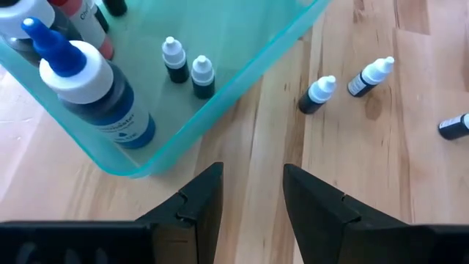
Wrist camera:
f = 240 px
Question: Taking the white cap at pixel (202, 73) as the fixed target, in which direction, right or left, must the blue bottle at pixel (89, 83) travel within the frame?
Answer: right

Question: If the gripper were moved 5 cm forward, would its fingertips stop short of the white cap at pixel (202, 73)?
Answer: yes

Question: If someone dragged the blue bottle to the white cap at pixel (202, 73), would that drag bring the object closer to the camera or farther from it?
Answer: farther

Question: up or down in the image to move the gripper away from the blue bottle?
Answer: down

